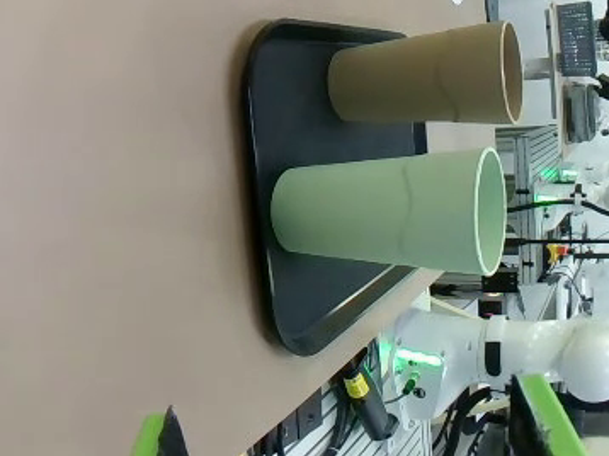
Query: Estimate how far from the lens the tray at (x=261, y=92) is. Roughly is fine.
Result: 0.44m
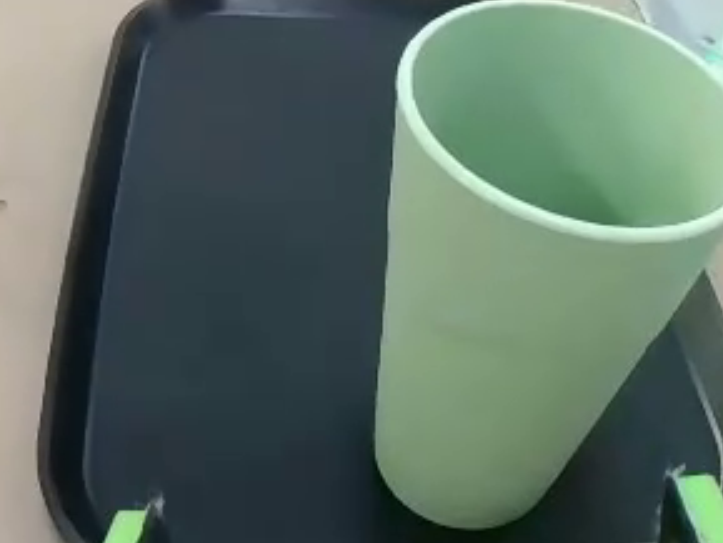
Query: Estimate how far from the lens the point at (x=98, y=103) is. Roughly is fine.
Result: 0.42m
